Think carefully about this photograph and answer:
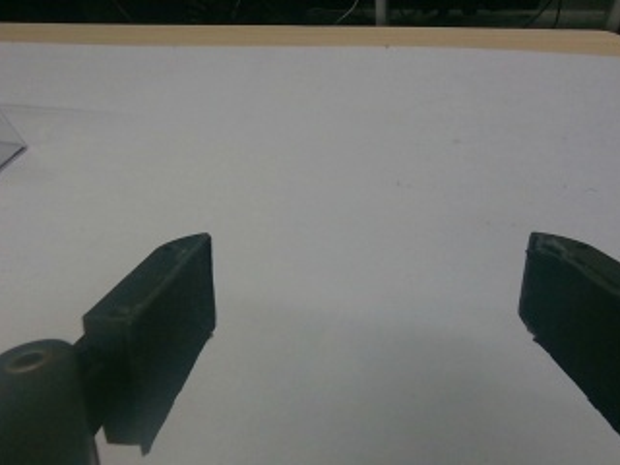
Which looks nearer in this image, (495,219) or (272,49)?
(495,219)

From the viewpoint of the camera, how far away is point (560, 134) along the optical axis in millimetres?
246

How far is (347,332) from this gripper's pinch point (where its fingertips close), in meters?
0.07

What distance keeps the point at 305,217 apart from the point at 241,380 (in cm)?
9.1

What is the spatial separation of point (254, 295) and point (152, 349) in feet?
0.42

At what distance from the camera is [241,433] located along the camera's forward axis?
0.15 m

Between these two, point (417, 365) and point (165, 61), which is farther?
point (165, 61)

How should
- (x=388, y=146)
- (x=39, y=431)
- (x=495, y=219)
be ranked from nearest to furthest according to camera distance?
(x=39, y=431), (x=495, y=219), (x=388, y=146)

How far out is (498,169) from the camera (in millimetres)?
232

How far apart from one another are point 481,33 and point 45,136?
1.243ft

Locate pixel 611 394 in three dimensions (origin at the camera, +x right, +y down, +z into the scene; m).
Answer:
(0.052, 0.028, 0.070)

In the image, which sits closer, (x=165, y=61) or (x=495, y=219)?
(x=495, y=219)

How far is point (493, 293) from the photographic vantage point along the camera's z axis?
179 millimetres

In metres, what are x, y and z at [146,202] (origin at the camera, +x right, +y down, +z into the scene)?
(-0.095, -0.018, 0.251)

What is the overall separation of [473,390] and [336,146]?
164 mm

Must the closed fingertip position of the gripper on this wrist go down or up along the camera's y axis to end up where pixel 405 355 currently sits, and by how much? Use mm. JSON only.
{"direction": "down", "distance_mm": 43}

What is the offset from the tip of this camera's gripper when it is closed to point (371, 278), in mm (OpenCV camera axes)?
(14, 15, 82)

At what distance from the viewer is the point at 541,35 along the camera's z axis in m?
0.37

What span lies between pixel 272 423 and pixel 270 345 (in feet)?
0.10

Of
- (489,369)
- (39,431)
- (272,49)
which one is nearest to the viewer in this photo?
(39,431)

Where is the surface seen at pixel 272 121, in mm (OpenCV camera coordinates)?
(-26, -77, 294)

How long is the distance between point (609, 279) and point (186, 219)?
8.08 inches

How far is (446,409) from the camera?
15.0cm

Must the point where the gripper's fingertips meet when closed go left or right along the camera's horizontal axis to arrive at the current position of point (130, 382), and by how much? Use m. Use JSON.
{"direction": "left", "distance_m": 0.041}

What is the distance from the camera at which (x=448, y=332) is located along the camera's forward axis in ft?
0.56

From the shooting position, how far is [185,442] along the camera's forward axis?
6.10 inches

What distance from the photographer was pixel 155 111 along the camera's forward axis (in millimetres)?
322
